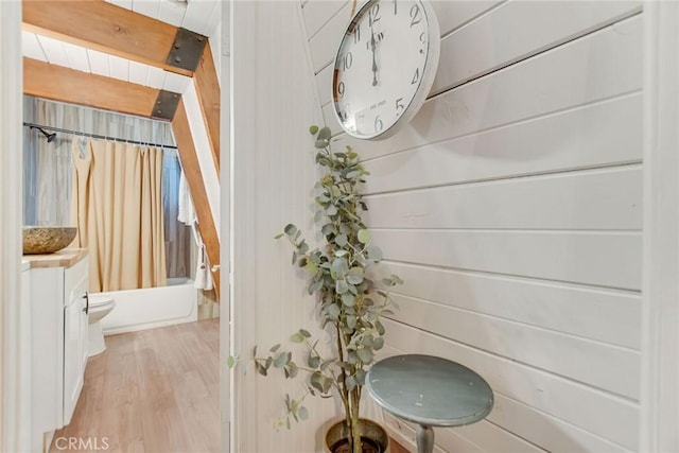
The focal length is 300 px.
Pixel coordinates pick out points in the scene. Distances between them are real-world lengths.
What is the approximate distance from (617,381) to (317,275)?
747mm

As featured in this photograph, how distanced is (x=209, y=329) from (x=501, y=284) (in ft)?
10.2

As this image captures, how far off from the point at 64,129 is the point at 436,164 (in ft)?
12.4

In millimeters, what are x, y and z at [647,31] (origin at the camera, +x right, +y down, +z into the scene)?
(425, -269, 416)

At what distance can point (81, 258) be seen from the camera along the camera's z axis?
1.75 m

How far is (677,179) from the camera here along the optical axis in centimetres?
39

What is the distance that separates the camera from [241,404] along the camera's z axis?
1.05 meters

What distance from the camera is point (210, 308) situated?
346 cm

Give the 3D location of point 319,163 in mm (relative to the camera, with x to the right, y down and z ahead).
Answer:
(-72, -228, 1101)

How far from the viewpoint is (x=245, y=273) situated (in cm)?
105

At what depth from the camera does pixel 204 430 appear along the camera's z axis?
64.5 inches

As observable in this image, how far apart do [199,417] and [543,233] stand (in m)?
1.99

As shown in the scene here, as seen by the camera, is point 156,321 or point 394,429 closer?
point 394,429

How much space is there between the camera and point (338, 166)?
1.05 metres

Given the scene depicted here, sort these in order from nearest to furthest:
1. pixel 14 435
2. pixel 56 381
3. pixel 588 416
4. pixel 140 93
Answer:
pixel 588 416
pixel 14 435
pixel 56 381
pixel 140 93

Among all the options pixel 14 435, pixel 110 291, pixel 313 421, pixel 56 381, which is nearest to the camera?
pixel 14 435

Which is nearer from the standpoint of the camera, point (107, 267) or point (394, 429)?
point (394, 429)

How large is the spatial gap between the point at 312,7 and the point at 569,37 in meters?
0.87

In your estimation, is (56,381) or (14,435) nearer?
(14,435)

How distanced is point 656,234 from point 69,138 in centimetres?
417

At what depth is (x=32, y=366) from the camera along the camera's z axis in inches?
51.6

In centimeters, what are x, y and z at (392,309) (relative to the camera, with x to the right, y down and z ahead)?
(18, 28, 102)

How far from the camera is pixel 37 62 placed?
2.18 meters
